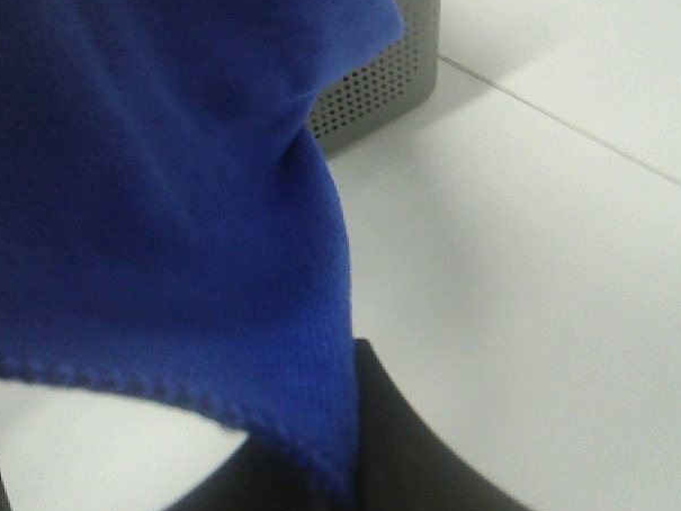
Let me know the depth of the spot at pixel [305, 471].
0.073 m

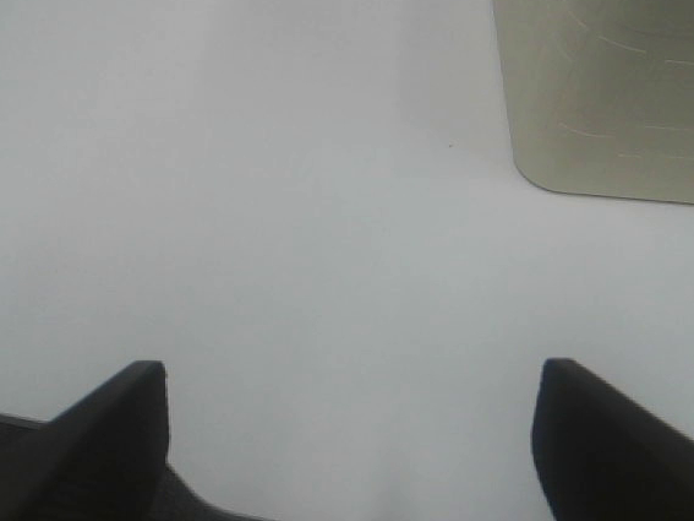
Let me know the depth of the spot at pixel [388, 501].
0.310 m

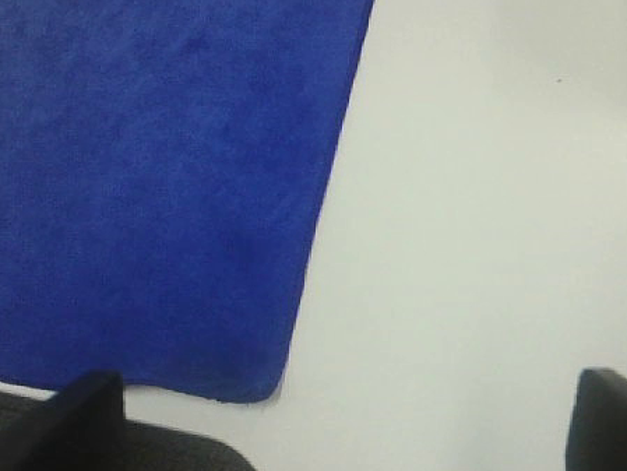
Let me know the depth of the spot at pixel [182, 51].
0.452 m

